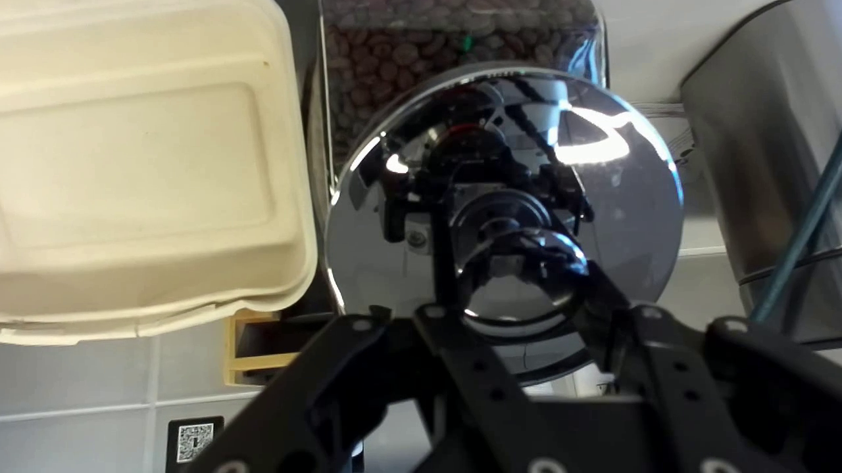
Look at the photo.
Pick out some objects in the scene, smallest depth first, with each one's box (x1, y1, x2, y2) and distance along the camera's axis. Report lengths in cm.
- coffee bean container: [308, 0, 607, 223]; 19.9 cm
- stainless steel canister: [682, 0, 842, 342]; 32.3 cm
- QR code tag: [166, 417, 224, 473]; 44.8 cm

